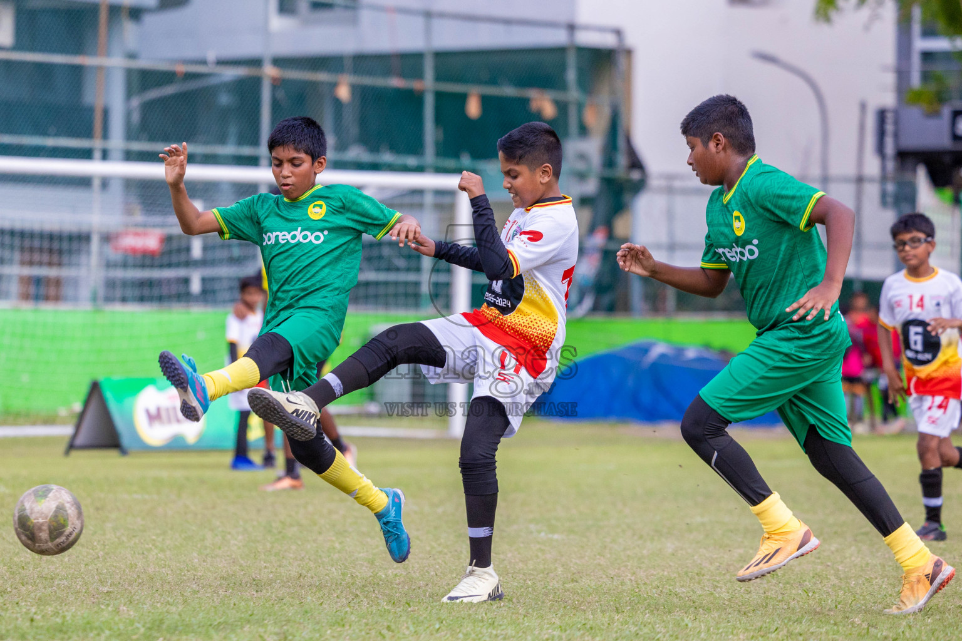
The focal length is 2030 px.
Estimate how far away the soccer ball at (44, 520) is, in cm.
834.4
